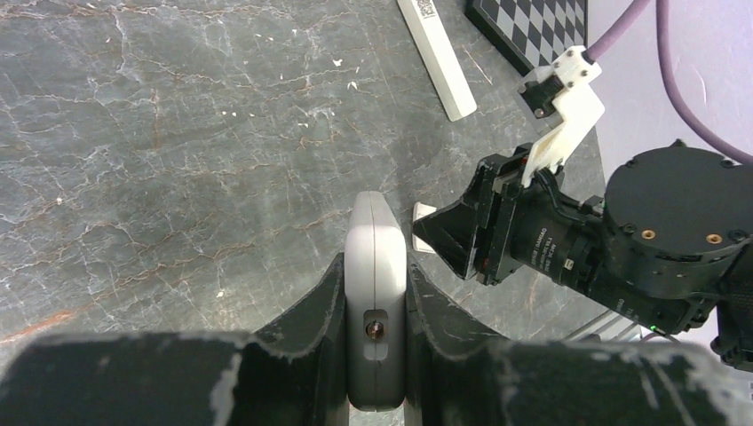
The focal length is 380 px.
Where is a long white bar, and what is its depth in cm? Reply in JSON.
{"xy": [437, 58], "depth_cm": 42.0}
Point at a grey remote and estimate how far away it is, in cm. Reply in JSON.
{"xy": [375, 223], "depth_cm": 11.1}
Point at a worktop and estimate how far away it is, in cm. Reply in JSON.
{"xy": [178, 133], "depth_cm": 26.0}
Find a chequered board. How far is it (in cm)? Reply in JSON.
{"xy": [533, 27], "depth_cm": 57.9}
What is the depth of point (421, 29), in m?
0.415
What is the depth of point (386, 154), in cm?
37.9
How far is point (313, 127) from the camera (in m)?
0.330
